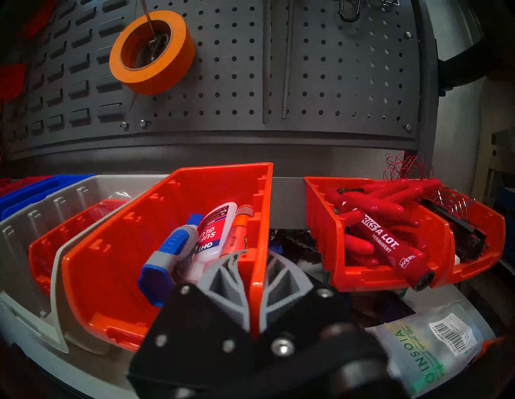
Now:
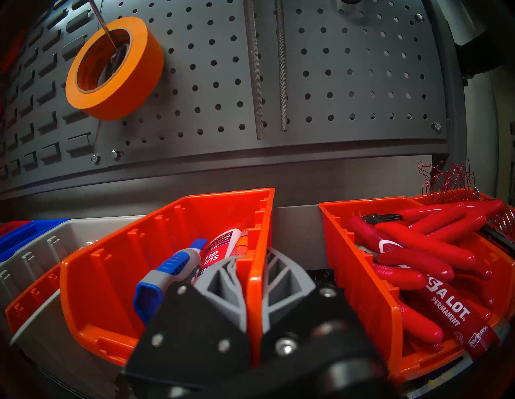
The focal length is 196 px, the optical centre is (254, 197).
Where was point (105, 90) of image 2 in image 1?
[149, 71]
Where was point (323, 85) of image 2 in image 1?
[317, 86]
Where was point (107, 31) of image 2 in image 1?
[149, 20]
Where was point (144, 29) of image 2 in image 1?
[183, 25]
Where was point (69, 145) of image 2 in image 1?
[100, 111]
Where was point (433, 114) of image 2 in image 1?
[405, 117]
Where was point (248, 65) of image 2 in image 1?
[261, 63]
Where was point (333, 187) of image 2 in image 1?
[319, 170]
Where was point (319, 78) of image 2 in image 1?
[315, 80]
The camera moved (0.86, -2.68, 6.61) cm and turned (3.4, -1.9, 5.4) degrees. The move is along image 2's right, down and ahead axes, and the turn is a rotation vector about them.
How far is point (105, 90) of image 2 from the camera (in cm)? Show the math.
Match in image 1: (149, 71)
Lens distortion: too large to triangulate
Depth by eye ≈ 16.2 cm
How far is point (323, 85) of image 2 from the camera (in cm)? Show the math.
Match in image 1: (317, 86)
Lens distortion: too large to triangulate
Depth by eye ≈ 20.7 cm
